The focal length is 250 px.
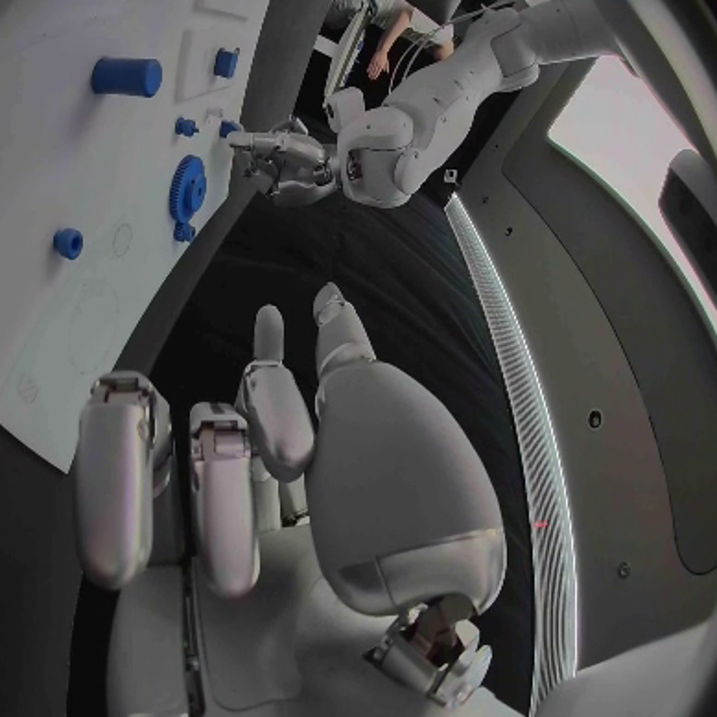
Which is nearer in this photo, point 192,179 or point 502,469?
point 192,179

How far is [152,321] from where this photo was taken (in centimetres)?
23.6

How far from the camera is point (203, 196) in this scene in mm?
223

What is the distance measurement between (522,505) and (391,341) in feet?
3.22

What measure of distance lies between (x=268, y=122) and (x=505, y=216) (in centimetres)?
234.4

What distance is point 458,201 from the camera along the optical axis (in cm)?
280.6

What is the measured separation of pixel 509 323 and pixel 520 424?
24.77 inches

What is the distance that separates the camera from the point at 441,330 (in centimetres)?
129.3

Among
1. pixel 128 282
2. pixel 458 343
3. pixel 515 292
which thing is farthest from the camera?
pixel 515 292

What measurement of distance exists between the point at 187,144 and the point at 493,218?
2687mm

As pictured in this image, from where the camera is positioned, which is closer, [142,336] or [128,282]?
[128,282]

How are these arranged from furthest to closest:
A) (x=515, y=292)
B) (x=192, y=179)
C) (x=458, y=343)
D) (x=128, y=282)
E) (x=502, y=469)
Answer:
(x=515, y=292) → (x=458, y=343) → (x=502, y=469) → (x=192, y=179) → (x=128, y=282)

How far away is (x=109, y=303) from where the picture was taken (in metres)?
0.14

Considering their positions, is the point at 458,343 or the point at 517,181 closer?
the point at 458,343

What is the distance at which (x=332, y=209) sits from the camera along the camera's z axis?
1295 mm

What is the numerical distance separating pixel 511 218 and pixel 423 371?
1.81m

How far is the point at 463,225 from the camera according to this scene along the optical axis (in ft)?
8.38

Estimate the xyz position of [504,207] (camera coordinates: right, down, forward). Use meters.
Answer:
(1.435, -1.166, 2.064)

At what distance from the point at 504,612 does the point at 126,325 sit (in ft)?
4.34

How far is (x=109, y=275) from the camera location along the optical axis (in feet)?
0.42

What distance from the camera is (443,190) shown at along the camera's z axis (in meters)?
2.93

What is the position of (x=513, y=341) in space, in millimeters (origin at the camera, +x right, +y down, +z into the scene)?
(1073, -104, 1559)

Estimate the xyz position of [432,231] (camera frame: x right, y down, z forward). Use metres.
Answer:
(0.689, -0.924, 2.138)
